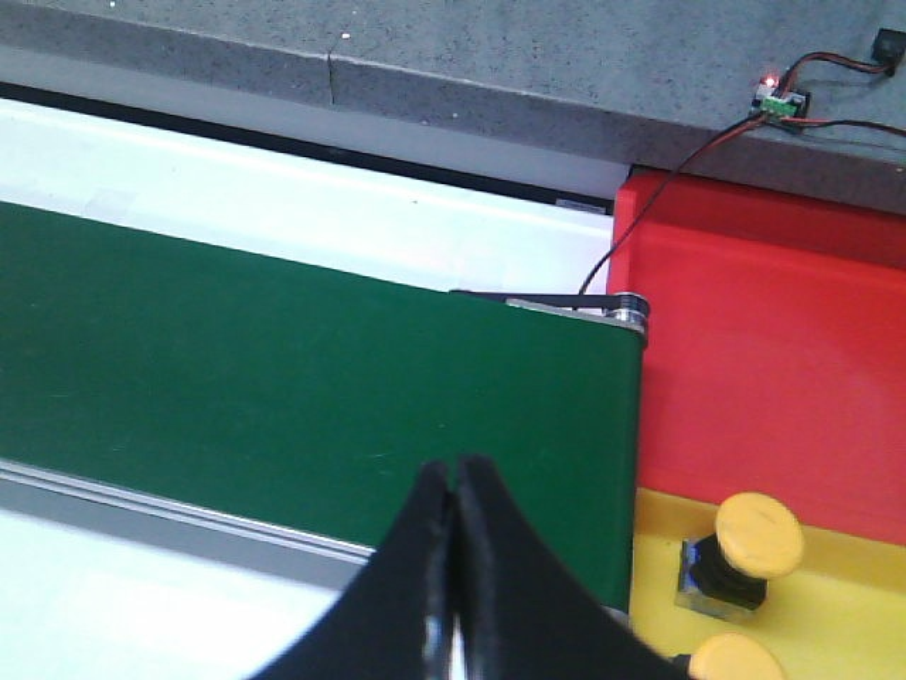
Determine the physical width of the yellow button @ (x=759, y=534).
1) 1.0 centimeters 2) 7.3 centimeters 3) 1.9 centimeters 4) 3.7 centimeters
4
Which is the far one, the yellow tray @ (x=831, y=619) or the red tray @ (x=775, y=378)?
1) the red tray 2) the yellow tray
1
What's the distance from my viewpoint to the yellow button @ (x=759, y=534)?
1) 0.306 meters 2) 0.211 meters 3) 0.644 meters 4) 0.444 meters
1
